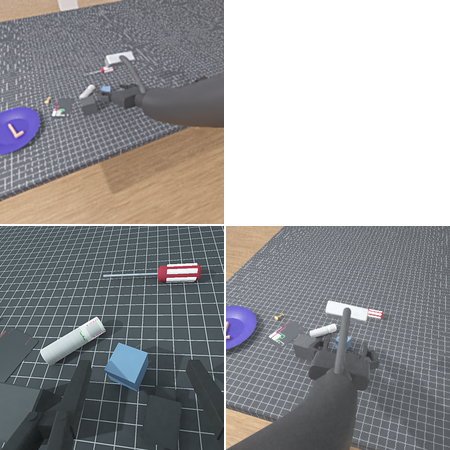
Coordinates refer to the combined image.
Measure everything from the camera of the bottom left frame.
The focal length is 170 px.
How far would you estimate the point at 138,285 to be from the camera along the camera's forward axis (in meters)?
0.21

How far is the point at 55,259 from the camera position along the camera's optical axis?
0.907 feet

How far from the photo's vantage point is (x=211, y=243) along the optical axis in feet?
0.73

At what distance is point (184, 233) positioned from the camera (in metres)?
0.25

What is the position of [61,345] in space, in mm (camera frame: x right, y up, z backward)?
(-48, -7, -163)

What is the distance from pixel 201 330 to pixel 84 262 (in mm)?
196

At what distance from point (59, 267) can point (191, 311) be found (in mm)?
205

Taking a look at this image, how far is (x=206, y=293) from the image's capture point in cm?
18.1

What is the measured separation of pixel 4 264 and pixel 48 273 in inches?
3.93

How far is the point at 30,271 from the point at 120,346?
22.1 cm

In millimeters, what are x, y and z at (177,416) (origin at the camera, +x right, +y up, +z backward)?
(47, -57, -116)

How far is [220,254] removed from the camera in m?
0.21

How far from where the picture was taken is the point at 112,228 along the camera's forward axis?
0.29 meters

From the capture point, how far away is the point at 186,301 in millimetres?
180

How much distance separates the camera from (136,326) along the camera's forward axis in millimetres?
177

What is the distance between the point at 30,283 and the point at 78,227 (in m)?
0.15

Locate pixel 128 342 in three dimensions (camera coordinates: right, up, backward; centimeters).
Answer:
(1.8, -0.5, -16.9)
